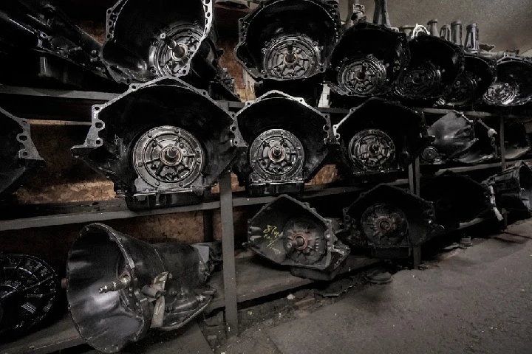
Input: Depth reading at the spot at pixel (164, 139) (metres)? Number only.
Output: 0.926
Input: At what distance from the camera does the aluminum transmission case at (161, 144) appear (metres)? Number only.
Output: 0.914
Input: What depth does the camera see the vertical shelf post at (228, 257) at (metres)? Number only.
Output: 0.957
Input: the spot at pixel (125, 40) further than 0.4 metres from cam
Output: yes
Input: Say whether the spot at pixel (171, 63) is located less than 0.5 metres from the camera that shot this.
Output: no
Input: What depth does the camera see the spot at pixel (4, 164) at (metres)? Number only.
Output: 0.771
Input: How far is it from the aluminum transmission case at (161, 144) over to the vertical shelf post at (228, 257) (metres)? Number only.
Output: 0.421
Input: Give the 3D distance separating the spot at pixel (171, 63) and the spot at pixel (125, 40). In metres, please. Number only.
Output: 0.150
